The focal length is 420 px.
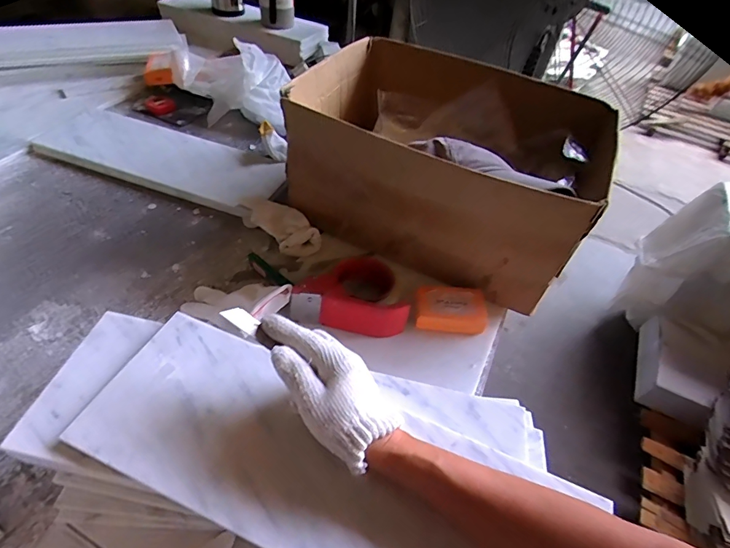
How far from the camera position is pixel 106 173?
0.756m

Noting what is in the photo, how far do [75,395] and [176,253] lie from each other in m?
0.289

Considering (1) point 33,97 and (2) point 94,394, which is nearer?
(2) point 94,394

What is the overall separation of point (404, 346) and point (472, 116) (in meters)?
0.461

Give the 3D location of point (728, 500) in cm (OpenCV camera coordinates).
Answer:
(83.5, 52.0, 97.5)

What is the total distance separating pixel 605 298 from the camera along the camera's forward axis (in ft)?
5.689

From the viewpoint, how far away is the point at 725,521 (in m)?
0.964

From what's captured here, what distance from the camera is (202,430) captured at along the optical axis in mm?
379

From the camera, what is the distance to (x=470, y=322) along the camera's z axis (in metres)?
0.565

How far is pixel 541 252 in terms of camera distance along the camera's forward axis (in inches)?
20.51

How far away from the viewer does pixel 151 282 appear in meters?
0.603

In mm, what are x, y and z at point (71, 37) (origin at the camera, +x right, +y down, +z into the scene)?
(-715, -577, 1035)

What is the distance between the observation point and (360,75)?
75.5 cm

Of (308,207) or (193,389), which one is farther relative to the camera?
(308,207)

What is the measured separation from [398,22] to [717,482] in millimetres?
2373

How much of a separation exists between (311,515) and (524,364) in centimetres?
124.1

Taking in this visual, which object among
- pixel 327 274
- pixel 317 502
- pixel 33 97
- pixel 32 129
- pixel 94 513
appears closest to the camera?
pixel 317 502

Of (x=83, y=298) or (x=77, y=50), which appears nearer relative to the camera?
(x=83, y=298)

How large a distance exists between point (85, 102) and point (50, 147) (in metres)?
0.183

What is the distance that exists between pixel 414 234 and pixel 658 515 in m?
1.055

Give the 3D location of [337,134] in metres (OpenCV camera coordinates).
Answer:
(-0.036, -0.182, 0.554)

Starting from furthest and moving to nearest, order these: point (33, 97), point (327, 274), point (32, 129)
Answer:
point (33, 97) > point (32, 129) > point (327, 274)

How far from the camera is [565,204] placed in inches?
18.58
